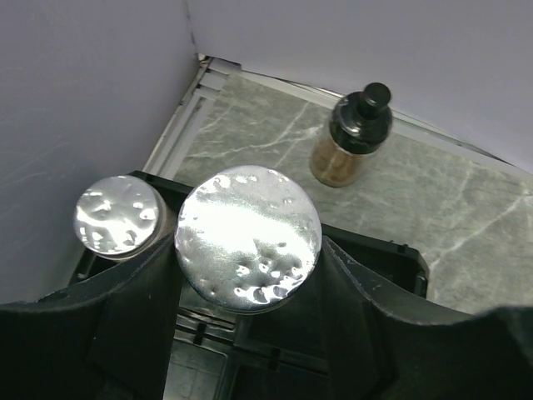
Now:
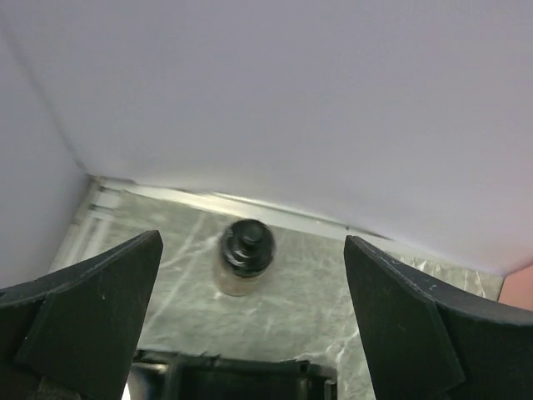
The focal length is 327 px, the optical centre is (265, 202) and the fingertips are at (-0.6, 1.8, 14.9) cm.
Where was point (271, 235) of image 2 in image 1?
[390, 110]
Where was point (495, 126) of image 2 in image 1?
out of view
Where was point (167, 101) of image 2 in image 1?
out of view
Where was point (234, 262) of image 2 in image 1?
[348, 129]
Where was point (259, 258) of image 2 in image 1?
[374, 132]
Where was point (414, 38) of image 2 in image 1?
out of view
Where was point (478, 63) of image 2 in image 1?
out of view
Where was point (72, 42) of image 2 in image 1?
out of view
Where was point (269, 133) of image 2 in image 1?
out of view
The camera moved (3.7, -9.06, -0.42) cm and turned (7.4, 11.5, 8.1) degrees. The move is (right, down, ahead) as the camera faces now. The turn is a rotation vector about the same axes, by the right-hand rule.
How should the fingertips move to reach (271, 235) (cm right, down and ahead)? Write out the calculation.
Match in image 1: (390, 110)
Lens distortion: small
With the camera's turn undone = (390, 110) rotated by (-7.4, -11.5, -8.1) degrees = (307, 147)
Parallax in y = 147 - 235 = -88 px
Pixels from centre = 147 - 202 = -55 px
Depth = (focal length * move down - pixels from centre * move ahead) / parallax = (327 * (-9.06) - (-55) * (-0.42)) / (-88) = (-2962.62 - 23.1) / (-88) = -2985.72 / (-88) = 33.9 cm
Right of the camera = (x - centre x) * depth / focal length = (271 - 265) * 33.9 / 327 = 0.6 cm
Down from the camera = (y - centre y) * depth / focal length = (235 - 202) * 33.9 / 327 = 3.4 cm
From the fingertips = (right, down, depth) - fingertips = (0.6, 3.4, 33.9) - (-0.6, 1.8, 14.9) = (1.2, 1.6, 19.0) cm
Between the fingers? no
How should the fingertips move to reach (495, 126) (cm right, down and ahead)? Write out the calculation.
Match in image 1: out of view, so can't triangulate
Estimated depth ≈ 27.8 cm
Right of the camera ≈ 19.9 cm
Down from the camera ≈ -6.5 cm
From the fingertips = (right, down, depth) - fingertips = (19.9, -6.5, 27.8) - (-0.6, 1.8, 14.9) = (20.5, -8.3, 12.9) cm
Between the fingers? no
